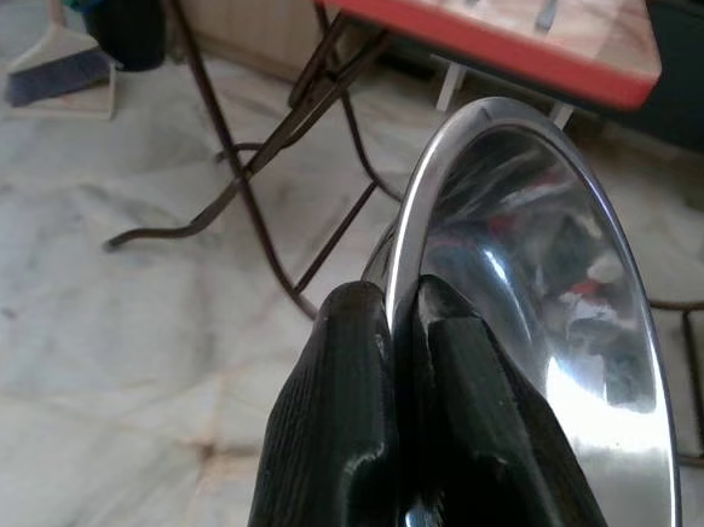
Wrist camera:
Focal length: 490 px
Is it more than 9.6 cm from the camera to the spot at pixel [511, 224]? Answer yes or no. yes
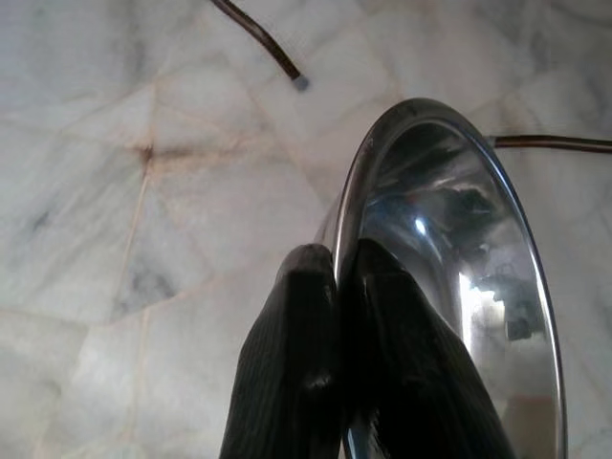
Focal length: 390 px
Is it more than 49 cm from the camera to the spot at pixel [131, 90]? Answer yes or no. yes
